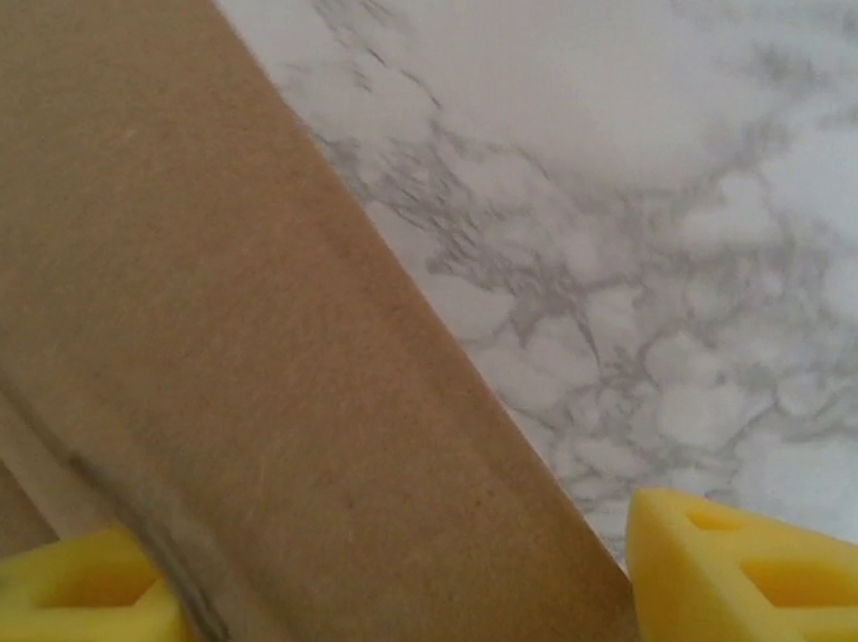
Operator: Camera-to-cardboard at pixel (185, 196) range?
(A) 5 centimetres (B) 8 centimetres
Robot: B
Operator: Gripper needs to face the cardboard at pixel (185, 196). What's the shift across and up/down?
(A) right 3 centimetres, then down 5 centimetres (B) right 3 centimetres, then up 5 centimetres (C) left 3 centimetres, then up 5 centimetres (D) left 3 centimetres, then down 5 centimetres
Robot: C
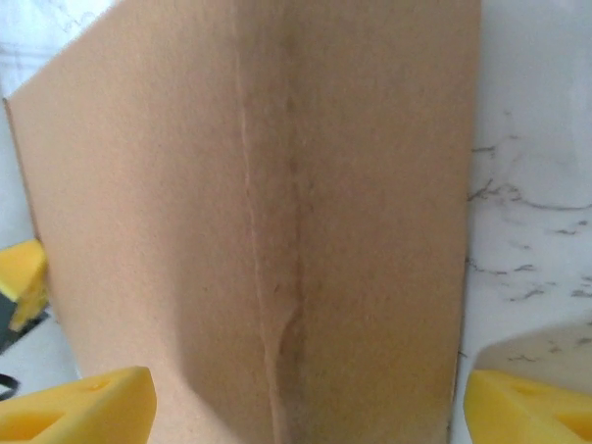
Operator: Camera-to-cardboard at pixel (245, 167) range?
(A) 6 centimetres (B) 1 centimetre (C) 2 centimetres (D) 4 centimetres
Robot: A
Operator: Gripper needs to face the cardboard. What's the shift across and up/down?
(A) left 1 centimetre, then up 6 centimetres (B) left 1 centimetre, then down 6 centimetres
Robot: A
